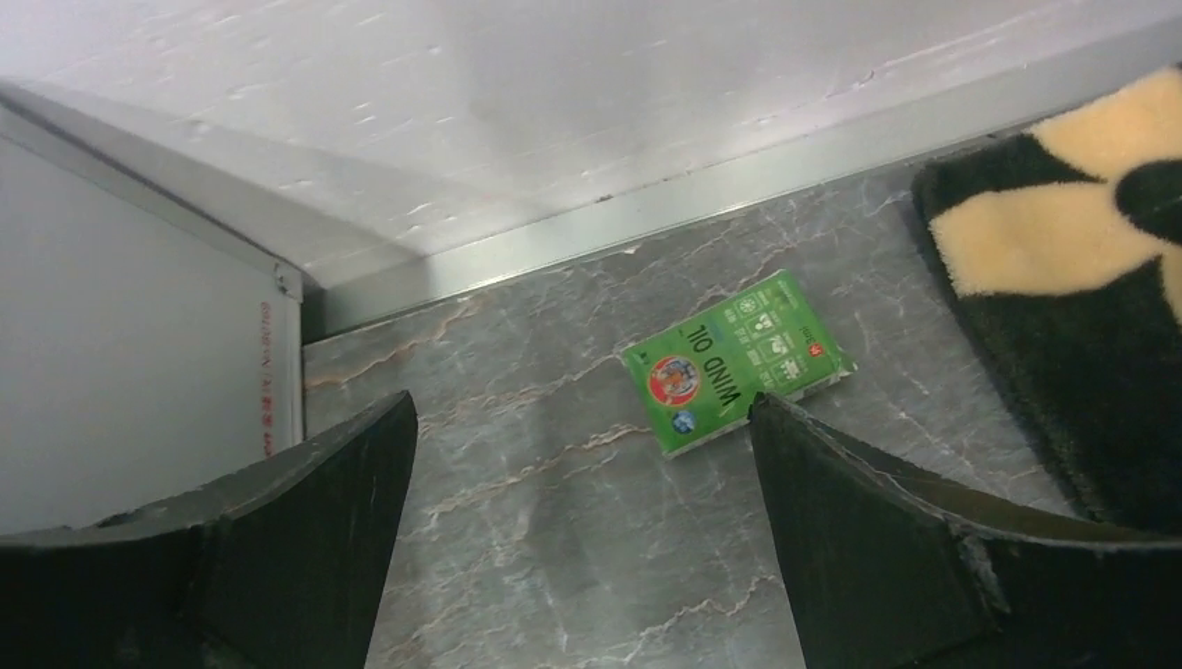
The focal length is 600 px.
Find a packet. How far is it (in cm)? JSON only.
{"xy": [753, 347], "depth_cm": 17.4}
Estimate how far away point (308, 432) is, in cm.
22.5
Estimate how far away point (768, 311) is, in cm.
17.7
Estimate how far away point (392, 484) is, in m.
0.131
